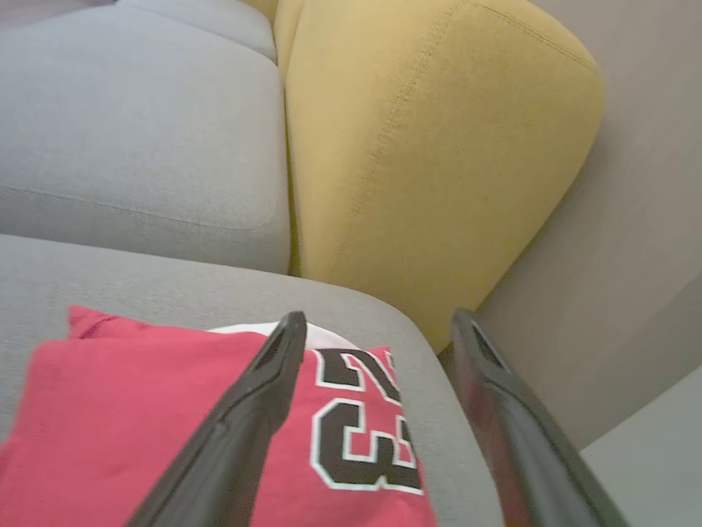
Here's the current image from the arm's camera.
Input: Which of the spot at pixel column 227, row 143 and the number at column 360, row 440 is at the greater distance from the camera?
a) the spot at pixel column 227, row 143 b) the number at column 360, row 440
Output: a)
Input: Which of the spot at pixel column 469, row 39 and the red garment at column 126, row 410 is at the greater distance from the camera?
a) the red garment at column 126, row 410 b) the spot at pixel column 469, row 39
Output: b)
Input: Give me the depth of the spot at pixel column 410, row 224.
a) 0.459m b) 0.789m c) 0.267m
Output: a)
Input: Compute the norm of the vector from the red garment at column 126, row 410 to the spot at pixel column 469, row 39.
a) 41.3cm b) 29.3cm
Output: a)
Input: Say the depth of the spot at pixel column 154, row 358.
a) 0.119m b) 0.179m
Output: b)
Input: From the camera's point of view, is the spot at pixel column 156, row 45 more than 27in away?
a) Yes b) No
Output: a)
